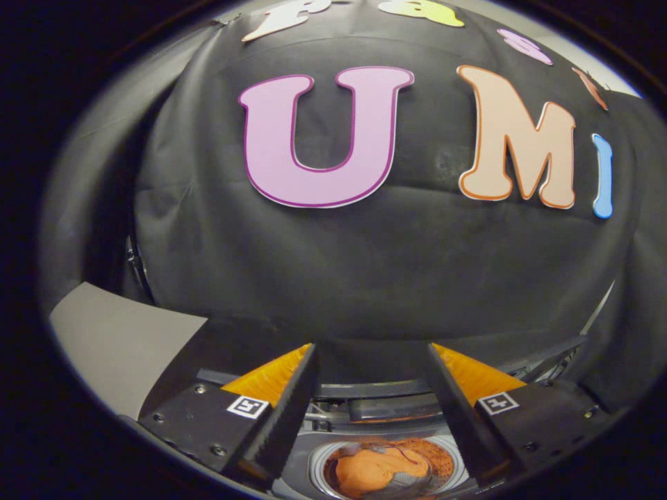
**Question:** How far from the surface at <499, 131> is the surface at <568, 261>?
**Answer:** I get 17.8 inches.

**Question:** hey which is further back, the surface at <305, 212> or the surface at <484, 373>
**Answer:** The surface at <305, 212> is more distant.

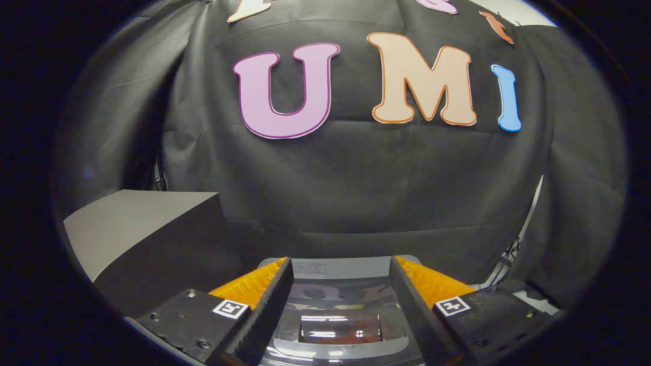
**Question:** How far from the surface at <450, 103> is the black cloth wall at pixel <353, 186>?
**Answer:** I get 14.9 inches.

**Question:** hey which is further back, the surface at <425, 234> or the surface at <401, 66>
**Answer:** The surface at <425, 234> is more distant.

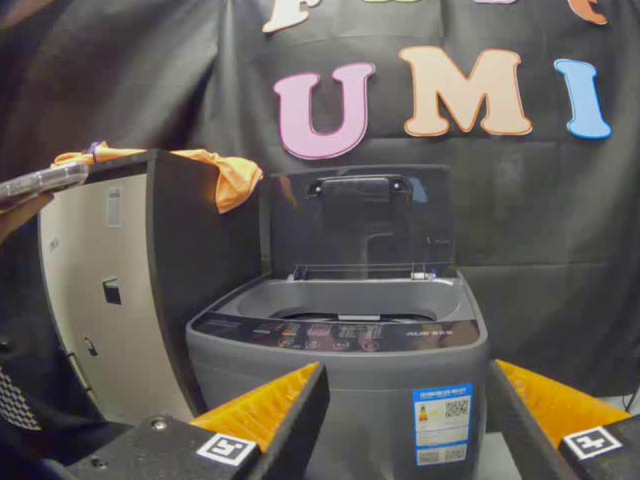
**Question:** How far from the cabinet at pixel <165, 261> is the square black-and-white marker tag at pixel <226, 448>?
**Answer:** I get 13.3 inches.

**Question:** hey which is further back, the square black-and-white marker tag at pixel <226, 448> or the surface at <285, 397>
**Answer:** The surface at <285, 397> is more distant.

